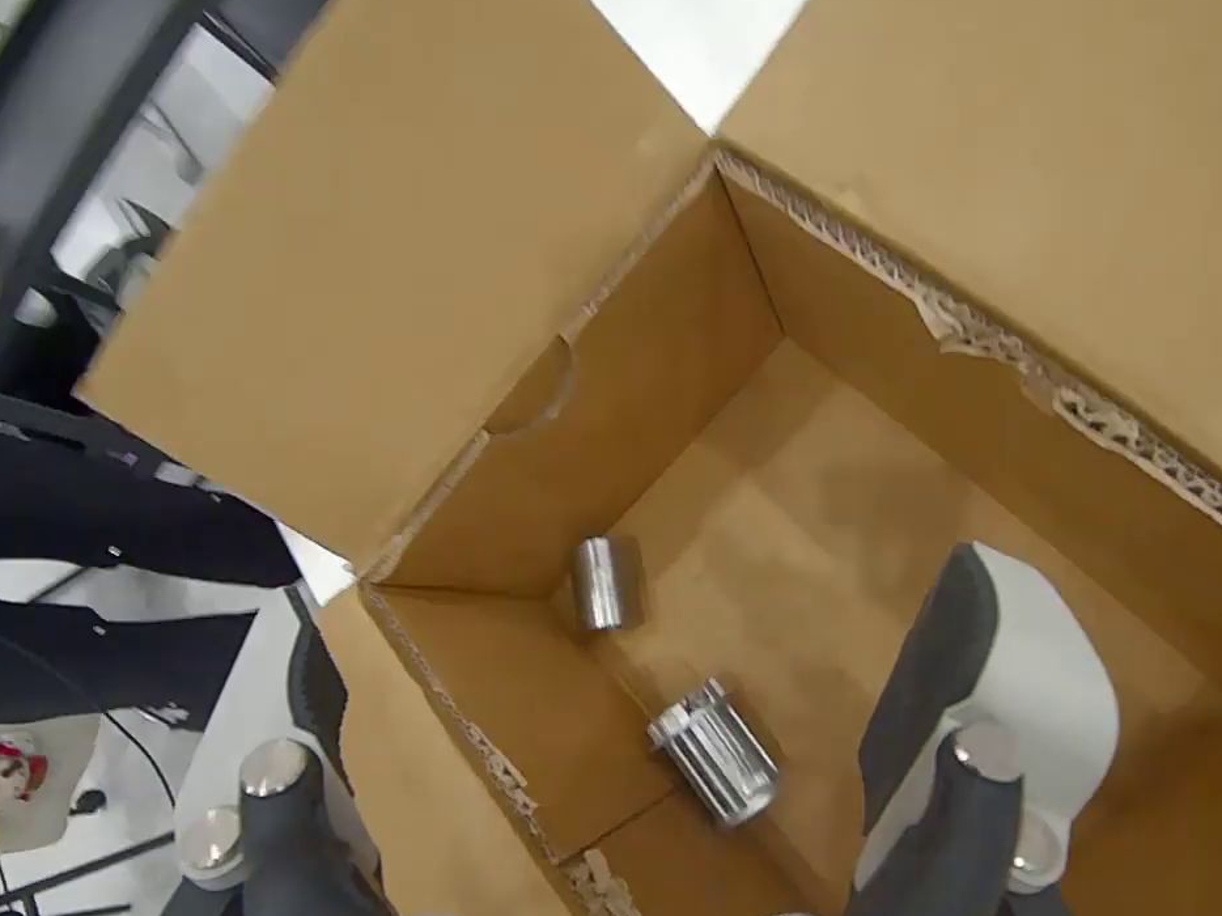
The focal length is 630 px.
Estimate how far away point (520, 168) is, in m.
0.233
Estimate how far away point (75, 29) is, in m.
0.522
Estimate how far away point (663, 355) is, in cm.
31.2
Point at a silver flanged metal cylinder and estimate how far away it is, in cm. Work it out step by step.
Position in the image: (700, 733)
Edge pixels: (678, 702), (756, 815)
Size in the image = sqrt((756 - 678)^2 + (815 - 702)^2) = 137 px
Actual size ≈ 6.5 cm
Depth = focal length * actual size / size in the image = 630 * 6.5 / 137 = 29.9 cm
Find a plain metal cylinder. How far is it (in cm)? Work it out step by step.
Position in the image: (602, 565)
Edge pixels: (600, 537), (611, 629)
Size in the image = sqrt((611 - 600)^2 + (629 - 537)^2) = 93 px
Actual size ≈ 5.4 cm
Depth = focal length * actual size / size in the image = 630 * 5.4 / 93 = 36.6 cm
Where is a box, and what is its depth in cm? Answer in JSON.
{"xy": [1090, 238], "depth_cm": 17.7}
